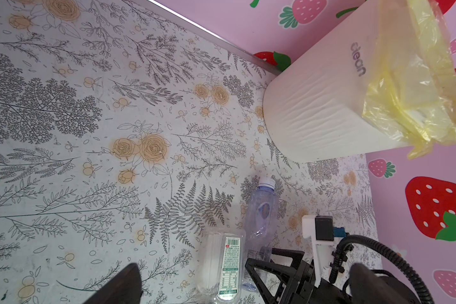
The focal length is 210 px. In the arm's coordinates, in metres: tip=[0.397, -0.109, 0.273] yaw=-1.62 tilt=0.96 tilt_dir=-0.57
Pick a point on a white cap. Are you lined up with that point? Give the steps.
White cap: at (267, 182)
Spot straight below the gripper: (134, 246)
Error right in the picture ≈ 0.218 m
Error up in the picture ≈ 0.102 m
Picture right, in the arm's axes = (cos(yaw), sin(yaw)) = (cos(-1.62), sin(-1.62)) = (-0.049, -0.999)
Picture up, in the arm's axes = (-sin(yaw), cos(yaw)) = (0.999, -0.049)
Move = error right × picture right + error up × picture up = 0.218 × (-0.049, -0.999) + 0.102 × (0.999, -0.049) = (0.091, -0.223) m
New position = tip + move = (0.397, -0.109) + (0.091, -0.223) = (0.488, -0.332) m
Distance to move = √(0.091² + (-0.223)²) = 0.241 m
Lined up (within 0.02 m)? 0.241 ≥ 0.02, so no
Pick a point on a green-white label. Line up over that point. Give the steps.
Green-white label: at (229, 276)
Spot straight below the gripper: (134, 246)
Error right in the picture ≈ 0.121 m
Error up in the picture ≈ -0.040 m
Picture right, in the arm's axes = (cos(yaw), sin(yaw)) = (cos(-1.62), sin(-1.62)) = (-0.049, -0.999)
Picture up, in the arm's axes = (-sin(yaw), cos(yaw)) = (0.999, -0.049)
Move = error right × picture right + error up × picture up = 0.121 × (-0.049, -0.999) + (-0.040) × (0.999, -0.049) = (-0.046, -0.119) m
New position = tip + move = (0.397, -0.109) + (-0.046, -0.119) = (0.351, -0.228) m
Distance to move = √((-0.046)² + (-0.119)²) = 0.128 m
Lined up to begin with (within 0.02 m)? 0.128 ≥ 0.02, so no
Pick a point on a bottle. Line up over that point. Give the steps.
Bottle: at (263, 204)
Spot straight below the gripper: (134, 246)
Error right in the picture ≈ 0.208 m
Error up in the picture ≈ 0.061 m
Picture right, in the arm's axes = (cos(yaw), sin(yaw)) = (cos(-1.62), sin(-1.62)) = (-0.049, -0.999)
Picture up, in the arm's axes = (-sin(yaw), cos(yaw)) = (0.999, -0.049)
Move = error right × picture right + error up × picture up = 0.208 × (-0.049, -0.999) + 0.061 × (0.999, -0.049) = (0.051, -0.211) m
New position = tip + move = (0.397, -0.109) + (0.051, -0.211) = (0.448, -0.320) m
Distance to move = √(0.051² + (-0.211)²) = 0.217 m
Lined up to begin with (within 0.02 m)? 0.217 ≥ 0.02, so no
